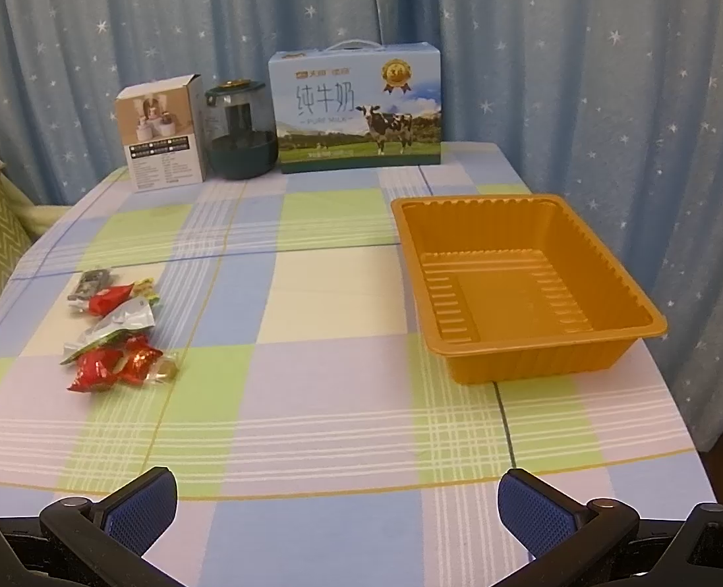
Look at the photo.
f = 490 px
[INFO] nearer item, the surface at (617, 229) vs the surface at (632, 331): surface at (632, 331)
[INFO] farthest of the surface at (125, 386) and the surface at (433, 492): surface at (125, 386)
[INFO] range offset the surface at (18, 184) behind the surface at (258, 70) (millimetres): 369
